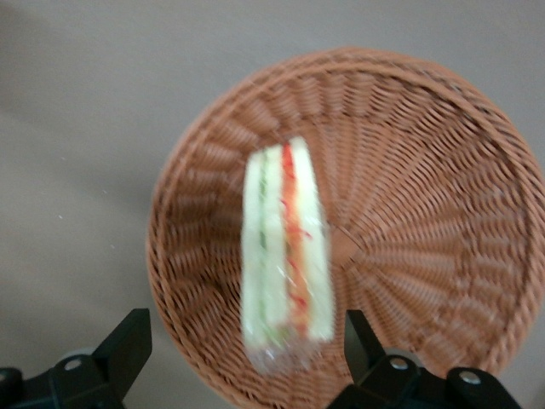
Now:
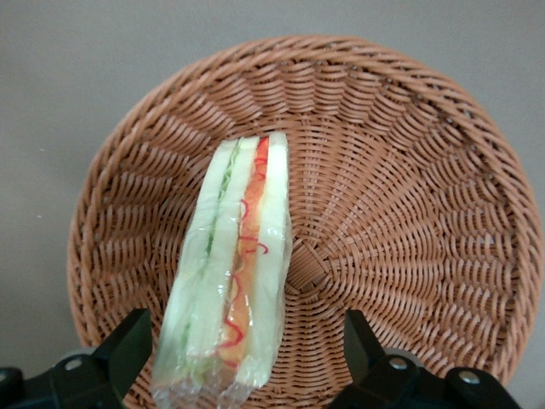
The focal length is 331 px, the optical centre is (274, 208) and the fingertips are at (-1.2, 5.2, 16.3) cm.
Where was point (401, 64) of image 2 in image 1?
[391, 61]
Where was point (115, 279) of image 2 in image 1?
[187, 285]
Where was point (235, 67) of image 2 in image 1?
[255, 94]
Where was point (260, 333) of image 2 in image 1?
[320, 300]
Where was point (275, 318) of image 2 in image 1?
[328, 287]
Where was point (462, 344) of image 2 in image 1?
[494, 289]
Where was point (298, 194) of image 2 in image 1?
[324, 185]
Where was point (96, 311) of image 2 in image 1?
[179, 313]
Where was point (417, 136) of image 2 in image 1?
[417, 116]
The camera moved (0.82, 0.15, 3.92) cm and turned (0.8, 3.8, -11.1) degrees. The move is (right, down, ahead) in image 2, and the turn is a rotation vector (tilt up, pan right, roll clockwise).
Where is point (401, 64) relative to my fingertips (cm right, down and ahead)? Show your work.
In image 1: (391, 61)
Lens distortion: small
With the camera's turn undone = (391, 61) rotated by (-0.8, -3.8, 11.1) degrees = (391, 92)
Shift in y = 92 - 64 = 28 px
Pixels from centre = 92 - 208 = -116 px
Depth = (focal length · move down - pixels from centre · move ahead) / shift = (331 · 0.15 - (-116) · 3.92) / 28 = (49.65 - (-454.72)) / 28 = 504.37 / 28 = 18.0 cm
Right of the camera = (x - centre x) · depth / focal length = (401 - 274) · 18.0 / 331 = 6.9 cm
Down from the camera = (y - centre y) · depth / focal length = (64 - 208) · 18.0 / 331 = -7.8 cm
From the fingertips = (right, down, depth) - fingertips = (6.9, -7.8, 18.0) - (-1.2, 5.2, 16.3) = (8.1, -13.0, 1.7) cm
Between the fingers? no
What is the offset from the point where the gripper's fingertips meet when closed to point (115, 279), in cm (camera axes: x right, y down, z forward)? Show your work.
In image 1: (187, 285)
Lens distortion: small
With the camera's turn undone = (187, 285) rotated by (-0.8, -3.8, 11.1) degrees = (149, 271)
Shift in x = 149 - 115 = 34 px
Pixels from centre = 149 - 274 = -125 px
Depth = (focal length · move right - pixels from centre · move ahead) / shift = (331 · 0.82 - (-125) · 3.92) / 34 = (271.42 - (-490)) / 34 = 761.42 / 34 = 22.4 cm
Right of the camera = (x - centre x) · depth / focal length = (115 - 274) · 22.4 / 331 = -10.8 cm
Down from the camera = (y - centre y) · depth / focal length = (279 - 208) · 22.4 / 331 = 4.8 cm
From the fingertips = (right, down, depth) - fingertips = (-10.8, 4.8, 22.4) - (-1.2, 5.2, 16.3) = (-9.6, -0.4, 6.1) cm
Between the fingers? no
